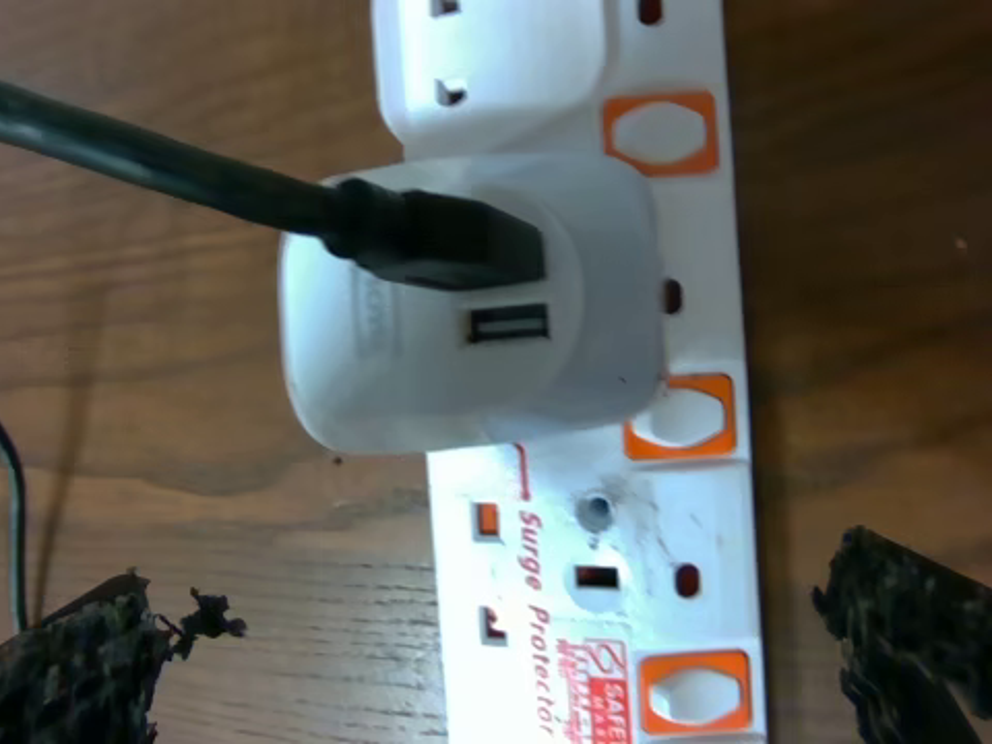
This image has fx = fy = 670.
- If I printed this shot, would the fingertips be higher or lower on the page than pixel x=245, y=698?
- Higher.
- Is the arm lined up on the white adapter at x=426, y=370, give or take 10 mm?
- No.
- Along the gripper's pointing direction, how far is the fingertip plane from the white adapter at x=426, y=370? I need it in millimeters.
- About 27 mm.
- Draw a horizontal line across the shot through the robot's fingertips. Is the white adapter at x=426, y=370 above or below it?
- Above.
